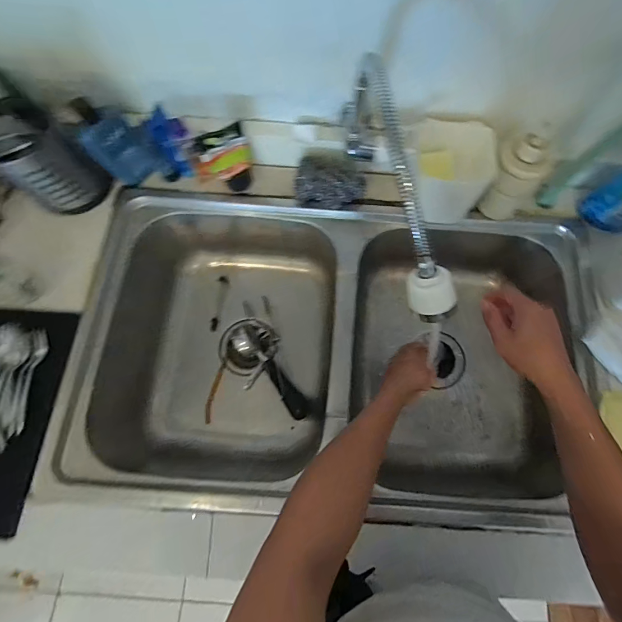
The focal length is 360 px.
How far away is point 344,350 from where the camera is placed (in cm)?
57.7

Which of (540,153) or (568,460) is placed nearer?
(568,460)

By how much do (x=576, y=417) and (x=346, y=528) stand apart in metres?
0.254

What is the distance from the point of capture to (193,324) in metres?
0.754

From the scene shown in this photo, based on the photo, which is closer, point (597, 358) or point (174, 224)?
point (597, 358)

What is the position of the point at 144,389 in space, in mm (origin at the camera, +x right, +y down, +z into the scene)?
(-290, 134, 701)

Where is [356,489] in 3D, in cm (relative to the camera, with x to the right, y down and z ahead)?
(5.0, 18.3, 39.3)

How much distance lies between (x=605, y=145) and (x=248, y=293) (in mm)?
684

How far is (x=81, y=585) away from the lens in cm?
141.9

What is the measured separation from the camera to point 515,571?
1.836ft

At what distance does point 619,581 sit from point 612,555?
2.2 cm

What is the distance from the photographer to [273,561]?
13.15 inches

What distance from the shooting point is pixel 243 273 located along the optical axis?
0.771 meters

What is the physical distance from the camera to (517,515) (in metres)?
0.476

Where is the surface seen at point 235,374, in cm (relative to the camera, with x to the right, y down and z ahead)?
(-14.4, 12.1, 75.4)

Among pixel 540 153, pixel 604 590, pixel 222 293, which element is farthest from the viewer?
pixel 222 293

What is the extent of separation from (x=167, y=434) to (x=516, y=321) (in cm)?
61.0

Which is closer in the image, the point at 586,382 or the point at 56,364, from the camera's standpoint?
the point at 586,382

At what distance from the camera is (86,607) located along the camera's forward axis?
141.0 cm

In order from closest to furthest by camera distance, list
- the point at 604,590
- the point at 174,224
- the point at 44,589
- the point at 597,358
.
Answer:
the point at 604,590 < the point at 597,358 < the point at 174,224 < the point at 44,589

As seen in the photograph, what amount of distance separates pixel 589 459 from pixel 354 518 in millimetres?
243

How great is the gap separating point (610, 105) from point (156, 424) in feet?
3.113

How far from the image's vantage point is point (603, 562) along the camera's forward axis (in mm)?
351
